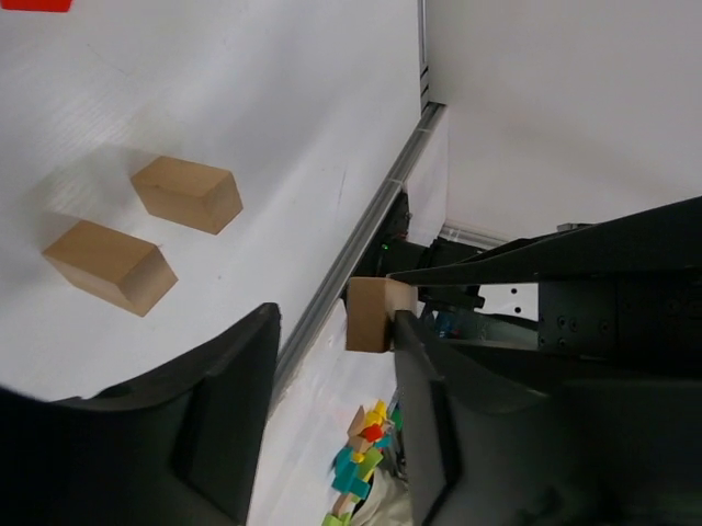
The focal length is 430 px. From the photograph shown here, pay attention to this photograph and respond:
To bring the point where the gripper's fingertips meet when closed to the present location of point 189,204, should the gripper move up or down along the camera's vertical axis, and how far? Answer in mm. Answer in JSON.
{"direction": "up", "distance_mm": 48}

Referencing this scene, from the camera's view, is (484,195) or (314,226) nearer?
(314,226)

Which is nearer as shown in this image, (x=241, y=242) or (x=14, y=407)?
(x=14, y=407)

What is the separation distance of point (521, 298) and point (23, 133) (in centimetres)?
45.2

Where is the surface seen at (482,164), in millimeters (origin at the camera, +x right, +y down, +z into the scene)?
(229, -179, 752)

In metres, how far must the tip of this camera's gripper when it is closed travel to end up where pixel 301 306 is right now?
0.293

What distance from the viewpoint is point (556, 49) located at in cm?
55.0

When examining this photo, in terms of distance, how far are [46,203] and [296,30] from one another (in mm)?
211

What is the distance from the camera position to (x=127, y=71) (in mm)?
205

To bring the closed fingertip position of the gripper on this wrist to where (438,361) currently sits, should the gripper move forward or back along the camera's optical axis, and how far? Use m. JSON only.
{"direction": "back", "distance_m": 0.056}

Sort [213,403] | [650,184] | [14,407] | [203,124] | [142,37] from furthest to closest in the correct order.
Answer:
[650,184], [203,124], [142,37], [213,403], [14,407]

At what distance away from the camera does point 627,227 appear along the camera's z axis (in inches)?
5.45

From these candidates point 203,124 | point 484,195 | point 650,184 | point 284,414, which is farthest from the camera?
point 484,195

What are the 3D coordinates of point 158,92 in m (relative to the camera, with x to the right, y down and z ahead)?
(-0.100, -0.091, 0.223)

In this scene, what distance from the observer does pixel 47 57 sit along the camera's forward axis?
0.568 ft

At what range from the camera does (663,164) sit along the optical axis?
60.6 centimetres

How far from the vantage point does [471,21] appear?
569mm

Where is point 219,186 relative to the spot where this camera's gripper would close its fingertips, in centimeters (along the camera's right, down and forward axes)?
(-5.9, -5.6, 6.4)

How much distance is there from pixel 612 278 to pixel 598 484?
158mm

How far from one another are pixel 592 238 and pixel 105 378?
0.829 ft

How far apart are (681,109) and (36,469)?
0.705 metres

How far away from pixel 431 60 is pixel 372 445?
0.634 metres

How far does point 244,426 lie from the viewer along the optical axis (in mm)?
108

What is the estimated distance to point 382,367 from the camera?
787mm

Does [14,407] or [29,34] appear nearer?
[14,407]

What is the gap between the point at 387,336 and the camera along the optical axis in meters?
0.144

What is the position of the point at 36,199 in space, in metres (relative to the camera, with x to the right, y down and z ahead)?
(-0.136, -0.029, 0.184)
